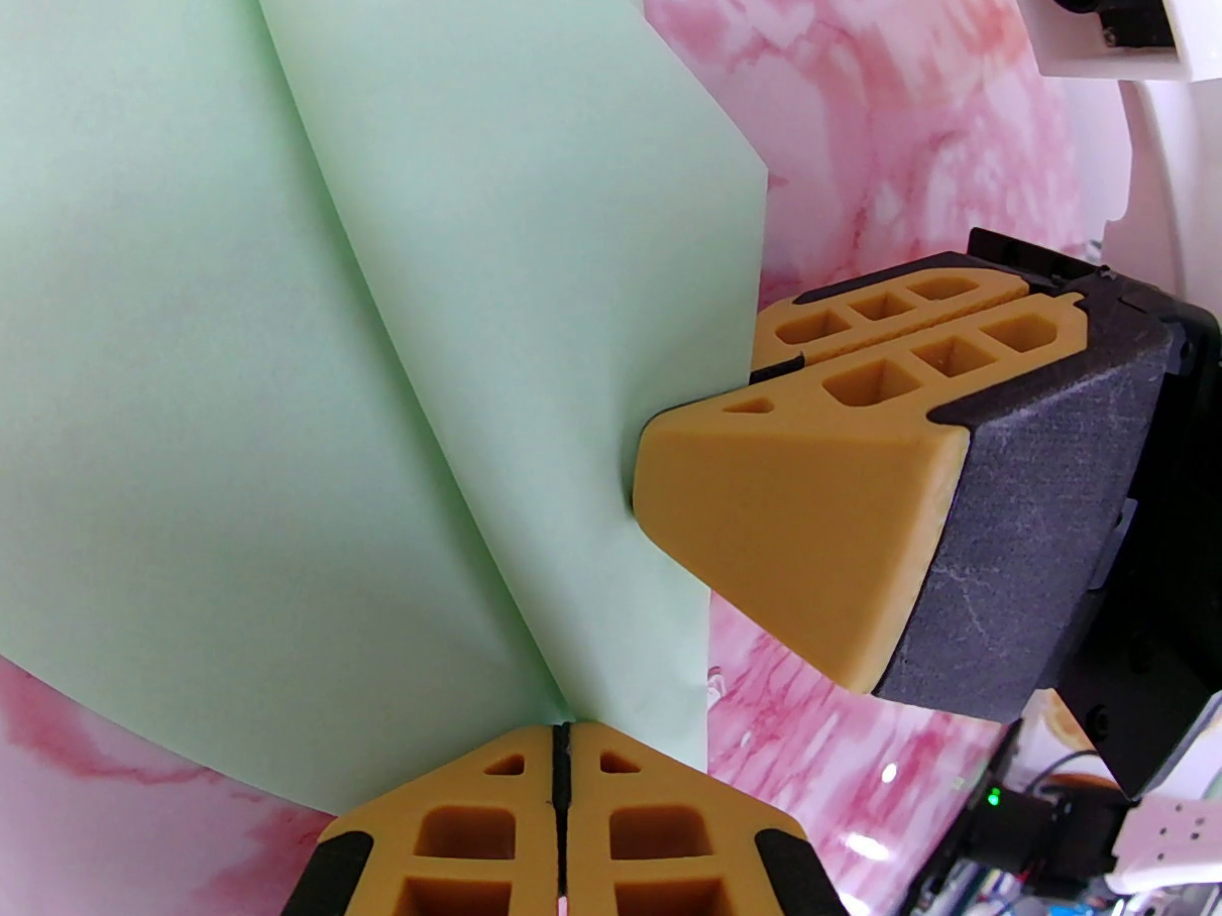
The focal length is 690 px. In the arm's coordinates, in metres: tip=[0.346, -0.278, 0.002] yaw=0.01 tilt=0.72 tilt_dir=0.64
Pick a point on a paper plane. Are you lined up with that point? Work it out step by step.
Paper plane: pixel (233, 349)
Where the gripper would land if lowered vertically: (521, 729)
Gap right in the picture ≈ -0.036 m
Gap up in the picture ≈ 0.054 m
Picture right, in the arm's axes = (cos(yaw), sin(yaw)) = (cos(0.01), sin(0.01)) = (1.000, 0.010)
Picture up, in the arm's axes = (-sin(yaw), cos(yaw)) = (-0.010, 1.000)
Move = gap right × picture right + gap up × picture up = -0.036 × (1.000, 0.010) + 0.054 × (-0.010, 1.000) = (-0.037, 0.054) m
Goal = tip + move = (0.346, -0.278) + (-0.037, 0.054) = (0.309, -0.224) m
Length of the move = √((-0.037)² + 0.054²) = 0.065 m
Lined up (within 0.02 m)? 0.065 ≥ 0.02, so no
